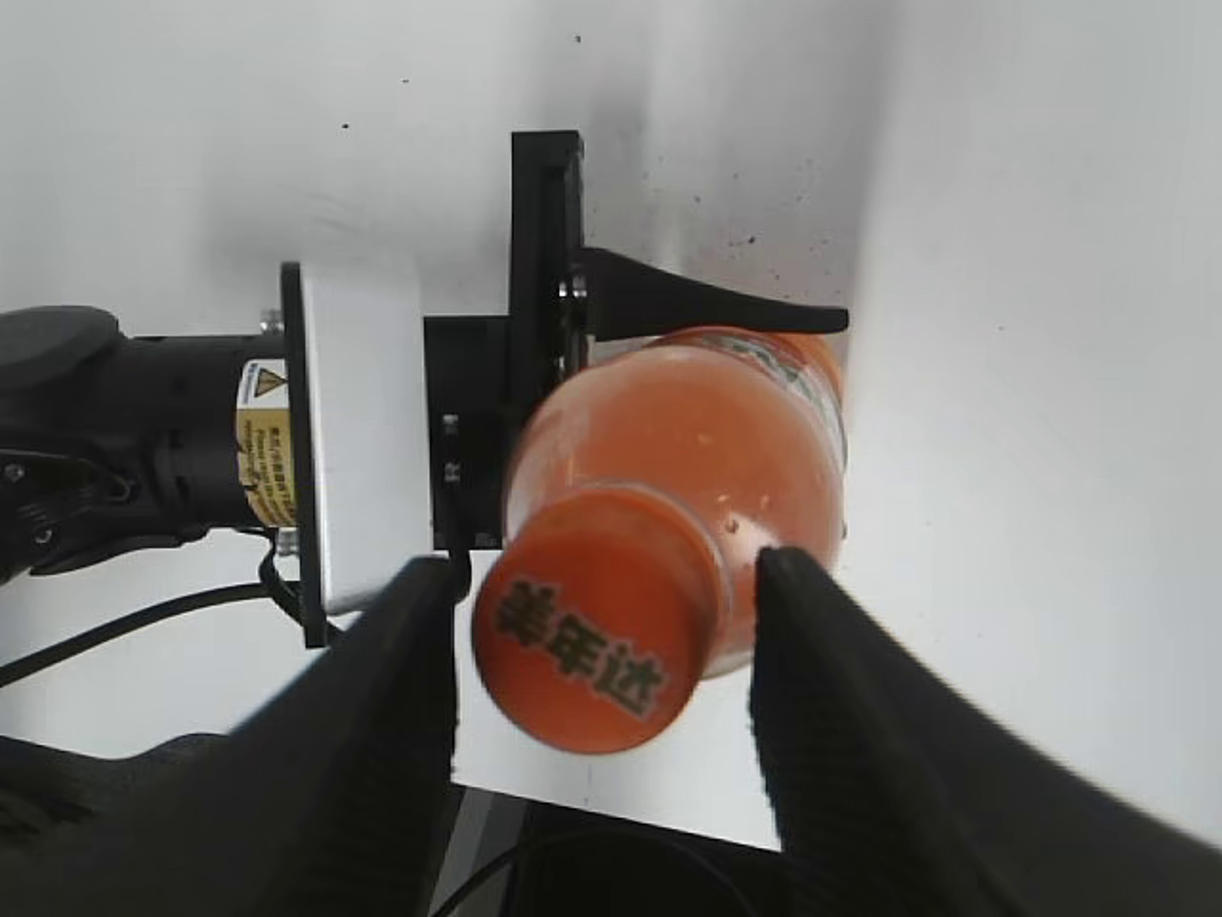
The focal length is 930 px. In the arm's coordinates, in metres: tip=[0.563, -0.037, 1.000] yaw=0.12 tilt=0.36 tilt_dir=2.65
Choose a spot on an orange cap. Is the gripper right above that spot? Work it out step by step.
Orange cap: at (600, 606)
Spot straight below the gripper: (606, 619)
Gap right in the image ≈ 0.004 m
Gap up in the image ≈ 0.009 m
Image right, in the arm's axes = (cos(yaw), sin(yaw)) = (cos(0.12), sin(0.12)) = (0.993, 0.120)
Image up, in the arm's axes = (-sin(yaw), cos(yaw)) = (-0.120, 0.993)
Move = gap right × image right + gap up × image up = 0.004 × (0.993, 0.120) + 0.009 × (-0.120, 0.993) = (0.003, 0.009) m
Goal = tip + move = (0.563, -0.037) + (0.003, 0.009) = (0.566, -0.028) m
Distance to move = √(0.003² + 0.009²) = 0.009 m
Lined up (within 0.02 m)? 0.009 < 0.02, so yes
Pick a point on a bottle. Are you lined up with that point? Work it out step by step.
Bottle: at (690, 453)
Spot straight below the gripper: (606, 619)
Gap right in the image ≈ 0.008 m
Gap up in the image ≈ 0.018 m
Image right, in the arm's axes = (cos(yaw), sin(yaw)) = (cos(0.12), sin(0.12)) = (0.993, 0.120)
Image up, in the arm's axes = (-sin(yaw), cos(yaw)) = (-0.120, 0.993)
Move = gap right × image right + gap up × image up = 0.008 × (0.993, 0.120) + 0.018 × (-0.120, 0.993) = (0.006, 0.019) m
Goal = tip + move = (0.563, -0.037) + (0.006, 0.019) = (0.569, -0.018) m
Distance to move = √(0.006² + 0.019²) = 0.01992 m
Lined up (within 0.02 m)? 0.01992 < 0.02, so yes
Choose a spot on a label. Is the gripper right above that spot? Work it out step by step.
Label: at (264, 440)
Spot straight below the gripper: (606, 619)
Gap right in the image ≈ -0.109 m
Gap up in the image ≈ -0.003 m
Image right, in the arm's axes = (cos(yaw), sin(yaw)) = (cos(0.12), sin(0.12)) = (0.993, 0.120)
Image up, in the arm's axes = (-sin(yaw), cos(yaw)) = (-0.120, 0.993)
Move = gap right × image right + gap up × image up = -0.109 × (0.993, 0.120) + (-0.003) × (-0.120, 0.993) = (-0.108, -0.016) m
Goal = tip + move = (0.563, -0.037) + (-0.108, -0.016) = (0.455, -0.053) m
Distance to move = √((-0.108)² + (-0.016)²) = 0.109 m
Lined up (within 0.02 m)? 0.109 ≥ 0.02, so no
